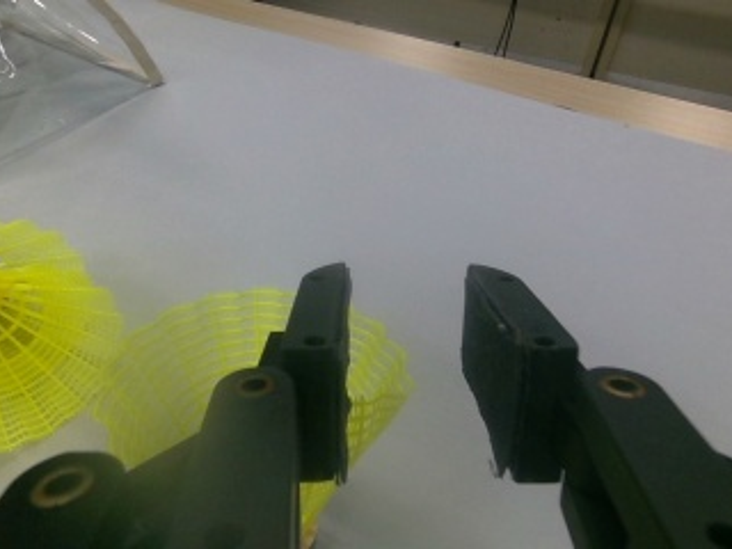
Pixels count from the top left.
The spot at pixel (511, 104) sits 327mm from the camera.
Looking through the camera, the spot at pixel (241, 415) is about 68mm away.
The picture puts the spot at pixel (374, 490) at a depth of 162mm.
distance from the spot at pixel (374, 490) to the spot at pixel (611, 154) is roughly 234mm
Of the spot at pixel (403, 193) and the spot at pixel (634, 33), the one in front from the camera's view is the spot at pixel (403, 193).
